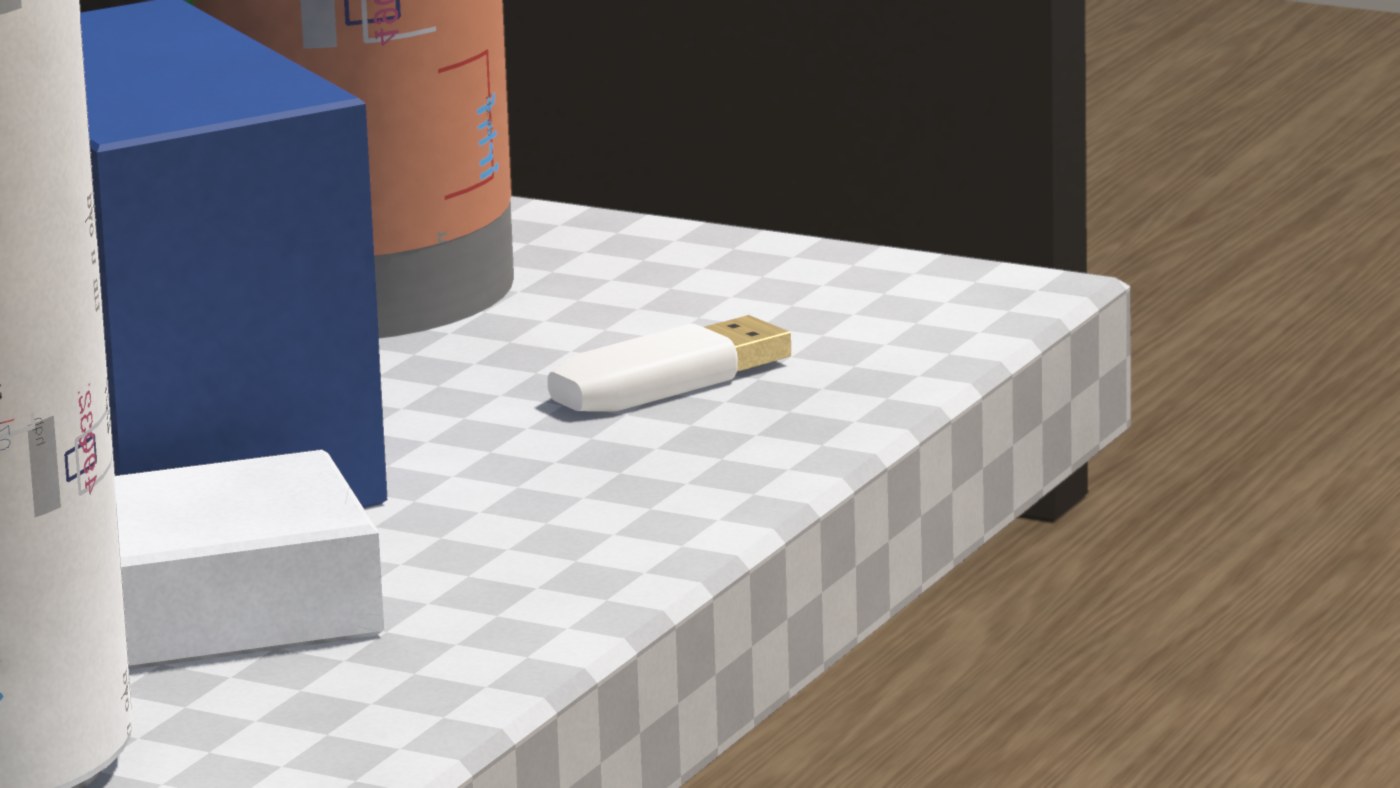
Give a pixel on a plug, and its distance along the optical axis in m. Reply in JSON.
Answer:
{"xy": [665, 364], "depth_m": 0.845}

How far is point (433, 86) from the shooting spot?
0.87m

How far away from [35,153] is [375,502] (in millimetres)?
148

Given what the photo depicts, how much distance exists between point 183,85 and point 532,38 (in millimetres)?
2297

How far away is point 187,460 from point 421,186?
0.10 meters

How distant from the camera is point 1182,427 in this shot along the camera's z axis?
316.9 cm

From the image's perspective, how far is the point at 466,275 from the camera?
888 mm

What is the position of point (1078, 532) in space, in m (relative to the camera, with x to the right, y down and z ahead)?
(0.221, 0.081, 3.010)

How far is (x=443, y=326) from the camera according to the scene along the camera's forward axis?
887mm

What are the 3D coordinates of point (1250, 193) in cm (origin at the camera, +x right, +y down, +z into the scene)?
(38.5, -14.0, 360.6)

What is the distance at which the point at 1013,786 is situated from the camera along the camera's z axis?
2676mm

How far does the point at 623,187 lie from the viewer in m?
3.09

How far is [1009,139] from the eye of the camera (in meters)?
2.95

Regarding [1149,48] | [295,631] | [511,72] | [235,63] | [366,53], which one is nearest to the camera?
[295,631]

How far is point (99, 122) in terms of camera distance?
0.78 meters

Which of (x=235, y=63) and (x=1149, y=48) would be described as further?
(x=1149, y=48)

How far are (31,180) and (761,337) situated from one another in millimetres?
212

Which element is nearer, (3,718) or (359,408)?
(3,718)
